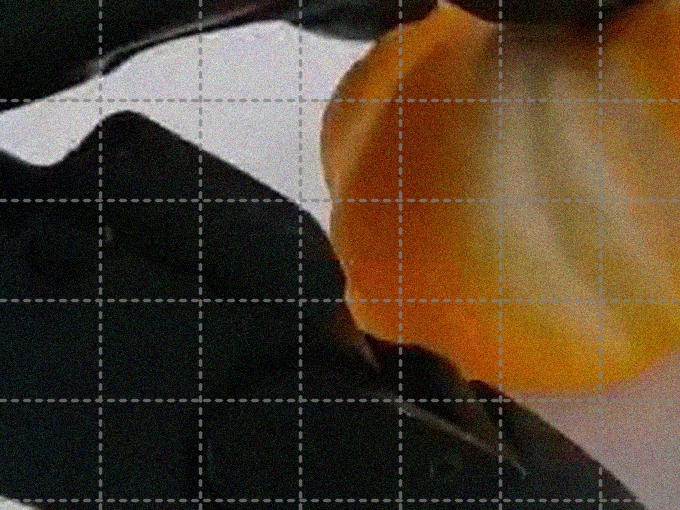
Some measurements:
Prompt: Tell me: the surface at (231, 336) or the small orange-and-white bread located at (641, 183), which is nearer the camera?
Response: surface at (231, 336)

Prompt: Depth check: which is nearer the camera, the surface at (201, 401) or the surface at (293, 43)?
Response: surface at (201, 401)

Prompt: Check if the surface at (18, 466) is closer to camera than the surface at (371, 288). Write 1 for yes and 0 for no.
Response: 1

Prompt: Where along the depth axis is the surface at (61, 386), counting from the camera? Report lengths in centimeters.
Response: 8.5

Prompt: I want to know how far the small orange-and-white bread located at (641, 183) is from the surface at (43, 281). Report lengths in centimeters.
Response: 8.6

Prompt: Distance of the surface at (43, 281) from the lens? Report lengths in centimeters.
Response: 8.3

